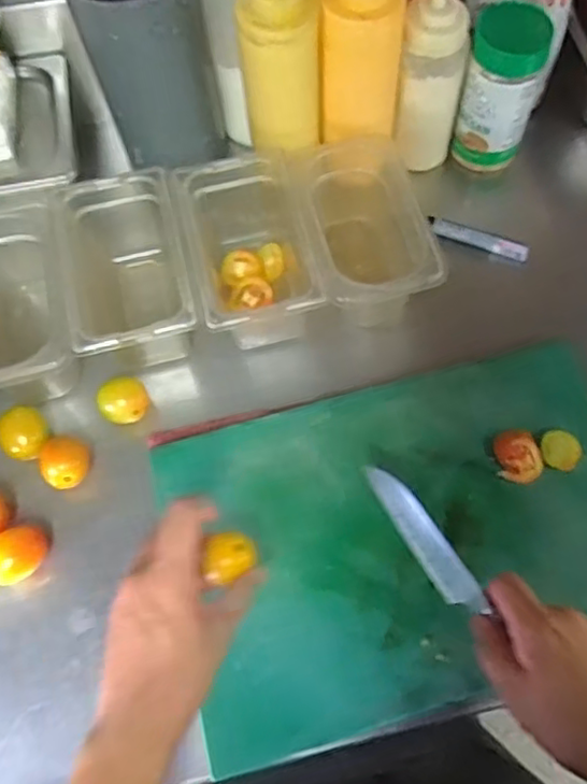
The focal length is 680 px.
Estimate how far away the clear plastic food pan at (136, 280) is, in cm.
63.7
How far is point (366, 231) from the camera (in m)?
0.603
